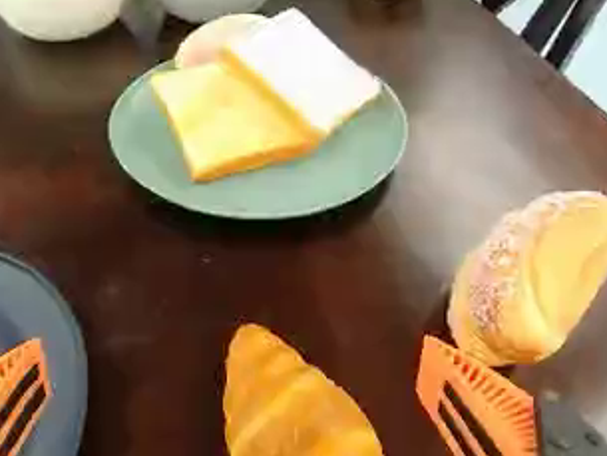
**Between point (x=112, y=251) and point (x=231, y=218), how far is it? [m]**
0.089 m.

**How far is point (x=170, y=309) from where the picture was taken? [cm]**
29.2 cm.

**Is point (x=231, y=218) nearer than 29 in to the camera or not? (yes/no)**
Yes.

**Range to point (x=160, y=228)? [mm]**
340 mm.

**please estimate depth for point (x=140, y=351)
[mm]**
269 mm.

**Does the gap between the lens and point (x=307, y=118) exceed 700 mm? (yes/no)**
No.

